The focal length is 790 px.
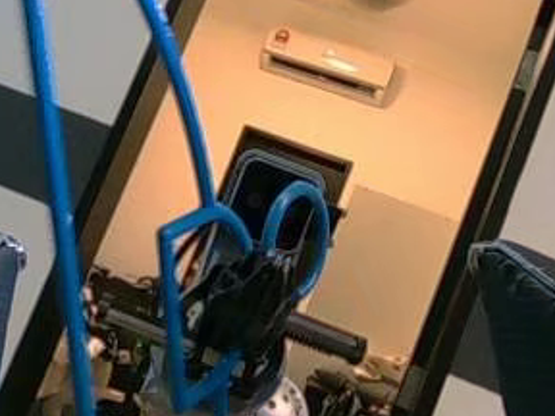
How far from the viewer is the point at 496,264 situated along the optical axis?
111mm

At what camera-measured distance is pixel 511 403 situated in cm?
10.7

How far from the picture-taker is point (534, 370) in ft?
0.328

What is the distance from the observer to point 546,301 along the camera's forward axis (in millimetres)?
97

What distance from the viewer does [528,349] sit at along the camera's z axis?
0.101 meters
